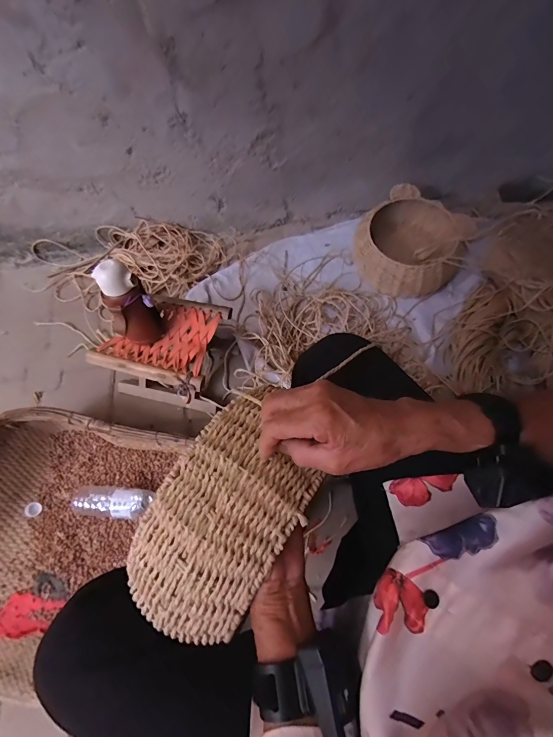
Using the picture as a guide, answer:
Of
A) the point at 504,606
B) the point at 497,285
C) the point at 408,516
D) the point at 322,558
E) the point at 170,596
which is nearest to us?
the point at 504,606

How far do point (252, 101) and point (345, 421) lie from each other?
3.015 ft

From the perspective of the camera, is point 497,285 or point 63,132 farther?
point 497,285

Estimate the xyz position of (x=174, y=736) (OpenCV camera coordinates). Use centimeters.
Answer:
(-9.6, 34.8, 32.8)

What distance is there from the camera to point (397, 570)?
0.277 meters

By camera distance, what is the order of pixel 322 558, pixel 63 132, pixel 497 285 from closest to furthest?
pixel 322 558
pixel 63 132
pixel 497 285

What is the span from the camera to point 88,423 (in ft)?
2.683

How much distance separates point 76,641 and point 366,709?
0.924ft

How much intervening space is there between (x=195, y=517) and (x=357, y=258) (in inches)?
37.90

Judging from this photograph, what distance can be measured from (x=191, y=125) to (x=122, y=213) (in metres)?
0.354

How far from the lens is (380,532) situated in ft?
1.391

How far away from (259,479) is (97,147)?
0.983 meters

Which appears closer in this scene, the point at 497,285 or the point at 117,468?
the point at 117,468

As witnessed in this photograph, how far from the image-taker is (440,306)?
112.1cm

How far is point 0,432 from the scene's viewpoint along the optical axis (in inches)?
31.44

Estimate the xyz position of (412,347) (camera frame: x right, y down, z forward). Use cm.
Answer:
(38.9, -6.0, 99.3)

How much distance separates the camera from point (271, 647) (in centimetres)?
29.6

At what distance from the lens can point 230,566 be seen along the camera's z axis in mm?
299

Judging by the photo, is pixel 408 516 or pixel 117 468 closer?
pixel 408 516

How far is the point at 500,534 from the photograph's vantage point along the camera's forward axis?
0.282 metres

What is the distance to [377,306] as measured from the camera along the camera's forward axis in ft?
3.615

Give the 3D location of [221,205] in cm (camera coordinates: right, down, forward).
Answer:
(-17.9, -52.6, 111.8)

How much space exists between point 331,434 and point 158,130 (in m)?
0.954
